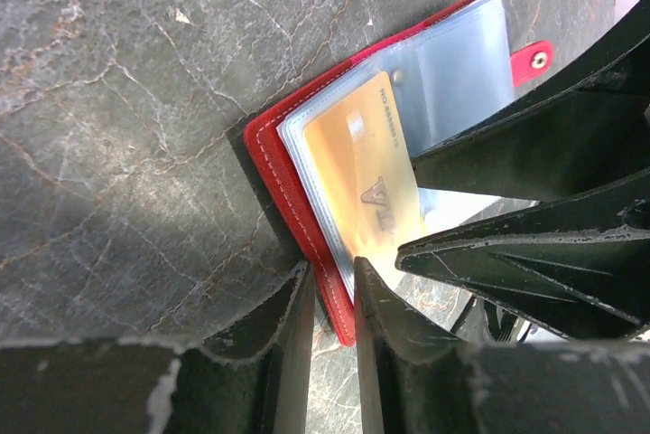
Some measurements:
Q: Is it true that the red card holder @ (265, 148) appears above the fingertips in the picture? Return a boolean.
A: True.
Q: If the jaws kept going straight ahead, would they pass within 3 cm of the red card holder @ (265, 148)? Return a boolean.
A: false
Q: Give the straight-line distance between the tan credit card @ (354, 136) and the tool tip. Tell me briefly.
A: The gap is 5.0 cm.
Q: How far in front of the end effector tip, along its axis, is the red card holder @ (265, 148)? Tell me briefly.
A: About 1.4 cm, forward only.
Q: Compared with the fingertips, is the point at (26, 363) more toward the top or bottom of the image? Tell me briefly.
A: The point at (26, 363) is nearer the bottom of the image than the fingertips.
